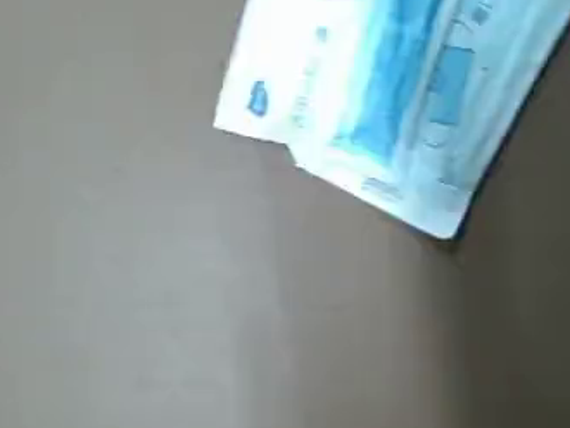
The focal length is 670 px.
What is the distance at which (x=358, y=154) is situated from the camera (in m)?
0.511

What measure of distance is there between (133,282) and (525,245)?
32.0 centimetres

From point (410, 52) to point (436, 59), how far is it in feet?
0.067

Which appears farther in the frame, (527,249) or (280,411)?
(280,411)

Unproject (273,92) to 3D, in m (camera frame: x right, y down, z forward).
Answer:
(-0.007, -0.090, 0.515)

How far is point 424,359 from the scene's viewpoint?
0.551 m

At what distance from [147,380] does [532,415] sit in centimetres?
33.2

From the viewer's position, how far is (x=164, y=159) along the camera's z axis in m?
0.539

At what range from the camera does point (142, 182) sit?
54.3cm

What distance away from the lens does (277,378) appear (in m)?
0.562

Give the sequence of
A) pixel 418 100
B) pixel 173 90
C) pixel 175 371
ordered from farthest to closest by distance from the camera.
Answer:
pixel 175 371, pixel 173 90, pixel 418 100

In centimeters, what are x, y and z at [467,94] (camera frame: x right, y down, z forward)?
(13.7, -9.0, 50.1)

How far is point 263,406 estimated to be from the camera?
1.860ft

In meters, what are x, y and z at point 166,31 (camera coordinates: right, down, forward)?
(-0.087, -0.135, 0.524)

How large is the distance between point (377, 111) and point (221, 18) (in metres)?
0.135

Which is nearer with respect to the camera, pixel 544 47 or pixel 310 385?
pixel 544 47

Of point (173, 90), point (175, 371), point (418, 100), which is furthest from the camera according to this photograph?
point (175, 371)

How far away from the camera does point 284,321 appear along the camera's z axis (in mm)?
554

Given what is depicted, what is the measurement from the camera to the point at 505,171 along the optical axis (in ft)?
1.715

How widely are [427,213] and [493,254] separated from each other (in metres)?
0.068

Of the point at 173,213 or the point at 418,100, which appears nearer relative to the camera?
the point at 418,100

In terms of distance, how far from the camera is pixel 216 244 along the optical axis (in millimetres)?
547

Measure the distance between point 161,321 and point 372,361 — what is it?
178 mm
